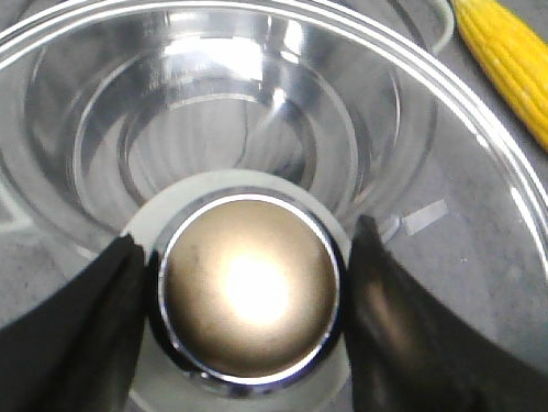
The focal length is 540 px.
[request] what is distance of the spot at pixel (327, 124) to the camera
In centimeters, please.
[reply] About 35.5 cm.
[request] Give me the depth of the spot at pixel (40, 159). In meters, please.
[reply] About 0.270 m.
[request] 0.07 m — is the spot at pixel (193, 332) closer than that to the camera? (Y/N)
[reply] N.
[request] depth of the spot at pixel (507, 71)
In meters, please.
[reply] About 0.435 m.
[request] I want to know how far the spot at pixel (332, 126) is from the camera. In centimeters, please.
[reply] About 35.3 cm.
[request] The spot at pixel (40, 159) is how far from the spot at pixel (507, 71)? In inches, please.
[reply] About 14.1 in.
